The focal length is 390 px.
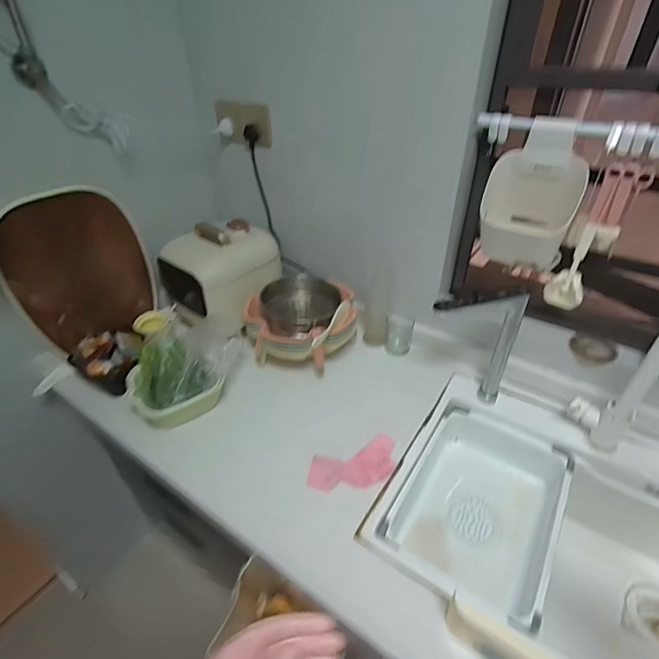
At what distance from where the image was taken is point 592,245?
0.69 m

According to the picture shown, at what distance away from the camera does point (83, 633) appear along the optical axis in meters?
1.37

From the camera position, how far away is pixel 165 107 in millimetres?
920

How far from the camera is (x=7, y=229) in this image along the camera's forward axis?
0.73 meters

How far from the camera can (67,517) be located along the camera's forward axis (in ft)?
4.20

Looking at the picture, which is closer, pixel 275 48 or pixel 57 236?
pixel 57 236

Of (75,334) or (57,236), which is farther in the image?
(75,334)

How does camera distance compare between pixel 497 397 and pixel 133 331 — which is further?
pixel 133 331

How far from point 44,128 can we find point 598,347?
131.1 centimetres

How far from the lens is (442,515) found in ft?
2.55

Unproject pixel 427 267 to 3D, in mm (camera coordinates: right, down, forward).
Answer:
(228, -144, 912)

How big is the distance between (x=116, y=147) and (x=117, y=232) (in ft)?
0.62

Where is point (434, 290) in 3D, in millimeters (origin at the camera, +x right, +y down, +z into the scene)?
(245, -91, 911)

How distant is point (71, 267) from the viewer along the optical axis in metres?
0.88

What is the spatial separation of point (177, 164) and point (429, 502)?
0.99 meters

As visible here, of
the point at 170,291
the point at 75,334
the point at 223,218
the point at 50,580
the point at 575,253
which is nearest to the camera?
the point at 575,253

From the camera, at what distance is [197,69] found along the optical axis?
3.179 feet

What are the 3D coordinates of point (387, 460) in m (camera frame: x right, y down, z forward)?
(0.108, 0.244, 0.729)

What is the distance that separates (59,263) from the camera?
854mm

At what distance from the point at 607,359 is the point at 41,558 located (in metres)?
1.72

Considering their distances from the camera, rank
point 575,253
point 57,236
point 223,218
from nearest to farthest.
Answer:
point 575,253 < point 57,236 < point 223,218

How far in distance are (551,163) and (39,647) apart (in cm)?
199.2

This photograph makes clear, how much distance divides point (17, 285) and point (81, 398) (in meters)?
0.31
